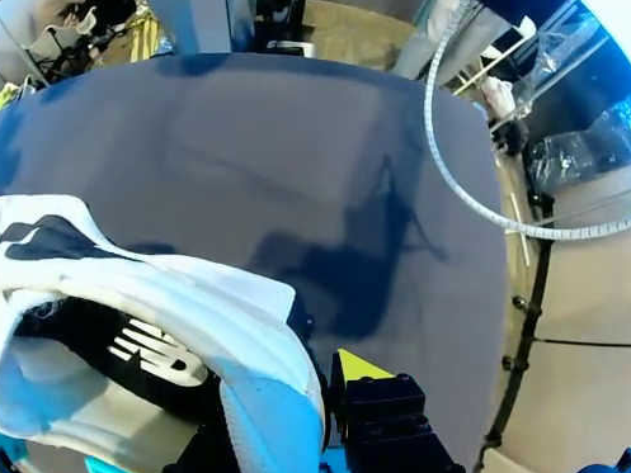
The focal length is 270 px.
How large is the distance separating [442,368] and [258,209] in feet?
1.178

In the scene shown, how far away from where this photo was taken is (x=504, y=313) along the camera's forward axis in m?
0.376

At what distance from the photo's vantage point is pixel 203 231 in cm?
33.9

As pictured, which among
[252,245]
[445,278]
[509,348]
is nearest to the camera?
[252,245]

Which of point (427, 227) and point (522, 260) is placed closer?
point (427, 227)

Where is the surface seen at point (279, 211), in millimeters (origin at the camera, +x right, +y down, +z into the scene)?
(-48, -34, 359)

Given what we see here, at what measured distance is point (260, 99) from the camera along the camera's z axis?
395 mm

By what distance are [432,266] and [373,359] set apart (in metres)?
0.160

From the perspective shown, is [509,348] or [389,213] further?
[509,348]

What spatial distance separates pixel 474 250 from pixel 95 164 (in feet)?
2.165

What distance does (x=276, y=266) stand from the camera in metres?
0.342

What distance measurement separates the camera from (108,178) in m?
0.334

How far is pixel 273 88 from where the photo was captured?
15.88 inches

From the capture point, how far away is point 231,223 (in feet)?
1.136

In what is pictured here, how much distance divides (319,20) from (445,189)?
1853 millimetres

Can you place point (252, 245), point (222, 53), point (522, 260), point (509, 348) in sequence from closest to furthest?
point (252, 245)
point (222, 53)
point (509, 348)
point (522, 260)

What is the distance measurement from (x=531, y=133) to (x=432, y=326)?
75.94 inches

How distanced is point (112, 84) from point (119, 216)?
0.321 m

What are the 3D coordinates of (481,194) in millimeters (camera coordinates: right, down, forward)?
(302, -80, 418)

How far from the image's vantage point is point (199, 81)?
39.1 centimetres

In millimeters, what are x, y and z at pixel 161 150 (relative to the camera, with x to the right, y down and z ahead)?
(-239, -137, 355)

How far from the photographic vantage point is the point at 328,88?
41.8 cm
